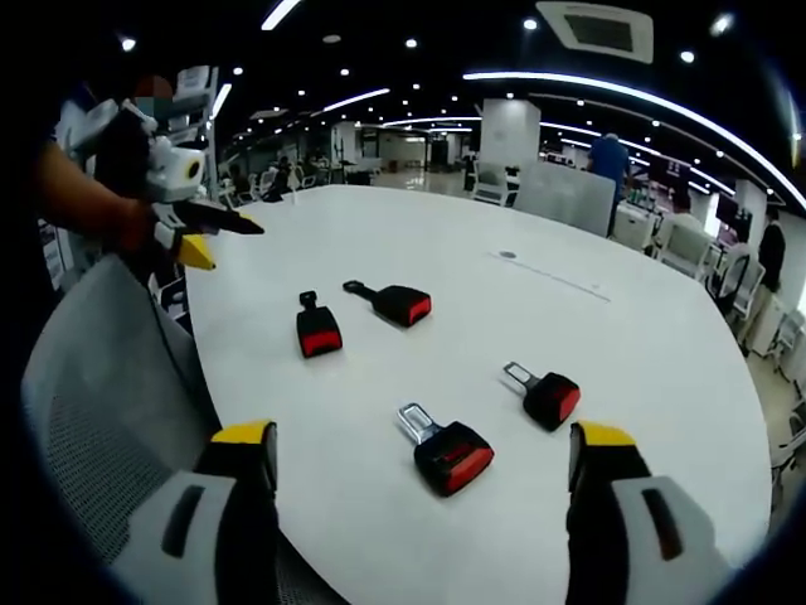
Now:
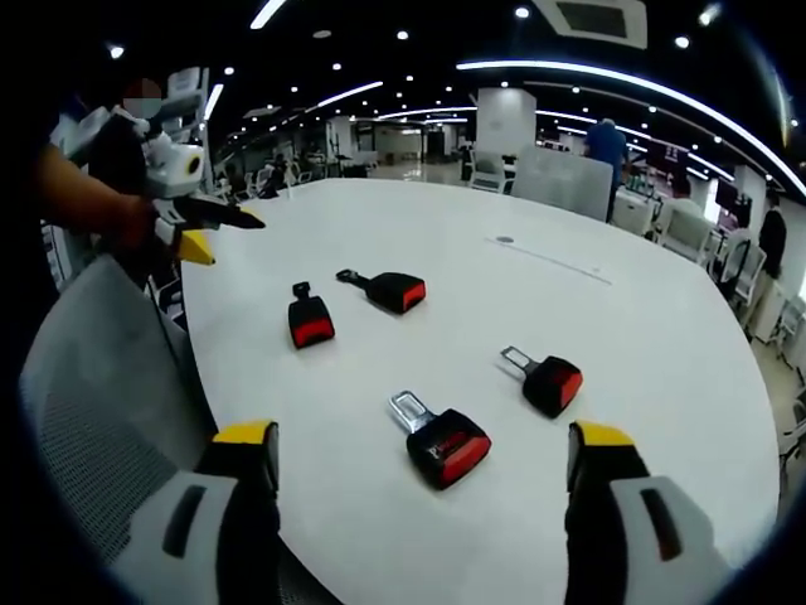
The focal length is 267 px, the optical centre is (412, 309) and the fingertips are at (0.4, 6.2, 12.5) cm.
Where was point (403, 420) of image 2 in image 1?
[411, 431]
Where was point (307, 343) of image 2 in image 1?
[315, 353]
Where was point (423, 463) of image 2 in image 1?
[430, 472]
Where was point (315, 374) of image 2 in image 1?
[322, 384]
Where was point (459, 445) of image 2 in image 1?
[464, 455]
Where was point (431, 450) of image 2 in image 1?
[437, 460]
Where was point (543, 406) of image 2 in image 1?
[542, 420]
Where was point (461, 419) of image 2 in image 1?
[466, 431]
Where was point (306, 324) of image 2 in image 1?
[314, 334]
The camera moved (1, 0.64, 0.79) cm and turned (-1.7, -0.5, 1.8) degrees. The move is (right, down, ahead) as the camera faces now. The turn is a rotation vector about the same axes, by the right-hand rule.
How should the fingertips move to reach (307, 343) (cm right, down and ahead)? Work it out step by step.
Same point in image 1: (315, 353)
Lens distortion: too large to triangulate
Depth ≈ 28.1 cm
Right of the camera ≈ -11.7 cm
Down from the camera ≈ 3.8 cm
From the fingertips = (right, down, depth) - fingertips = (-11.7, 3.8, 28.1) - (0.4, 6.2, 12.5) = (-12.1, -2.4, 15.6) cm
Is that point where the fingertips would close? no
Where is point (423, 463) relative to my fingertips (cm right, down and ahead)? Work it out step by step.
Same point in image 1: (430, 472)
Lens distortion: too large to triangulate
Depth ≈ 16.0 cm
Right of the camera ≈ 0.7 cm
Down from the camera ≈ 10.4 cm
From the fingertips = (right, down, depth) - fingertips = (0.7, 10.4, 16.0) - (0.4, 6.2, 12.5) = (0.3, 4.2, 3.5) cm
Is that point where the fingertips would close? no
